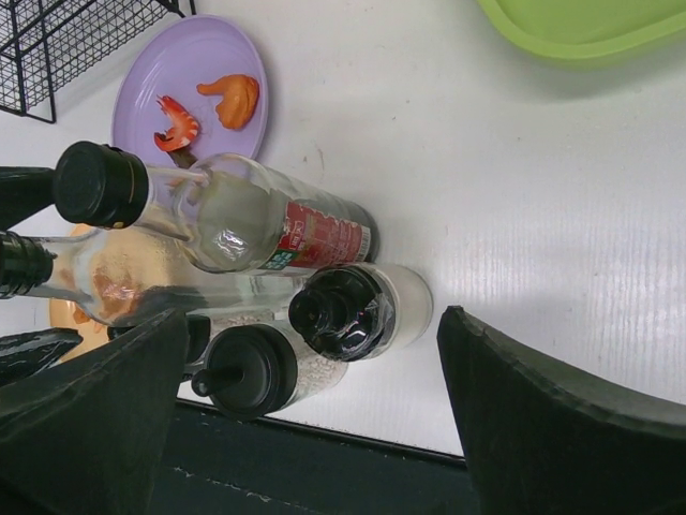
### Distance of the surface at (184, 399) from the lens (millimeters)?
About 458 mm from the camera.

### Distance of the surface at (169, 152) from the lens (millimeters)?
About 455 mm from the camera.

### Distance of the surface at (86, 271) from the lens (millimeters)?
About 210 mm from the camera.

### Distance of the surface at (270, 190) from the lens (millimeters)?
About 235 mm from the camera.

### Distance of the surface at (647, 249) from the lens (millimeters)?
About 308 mm from the camera.

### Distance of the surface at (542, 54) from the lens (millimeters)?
About 264 mm from the camera.

